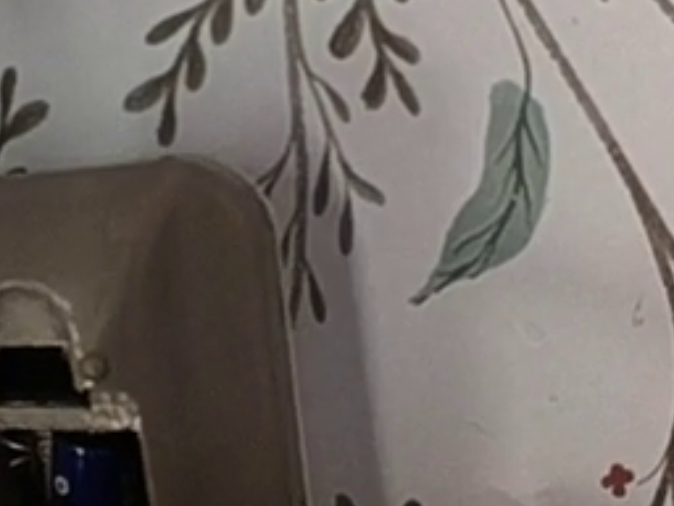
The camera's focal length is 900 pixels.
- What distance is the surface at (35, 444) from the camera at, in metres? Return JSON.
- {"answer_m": 0.094}
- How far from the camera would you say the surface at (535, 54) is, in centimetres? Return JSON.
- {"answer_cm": 9.9}
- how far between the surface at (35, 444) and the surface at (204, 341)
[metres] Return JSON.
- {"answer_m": 0.024}
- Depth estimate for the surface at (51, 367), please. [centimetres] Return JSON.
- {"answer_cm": 8.9}
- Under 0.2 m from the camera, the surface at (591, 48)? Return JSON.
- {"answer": true}
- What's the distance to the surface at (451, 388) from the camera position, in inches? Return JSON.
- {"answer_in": 4.2}
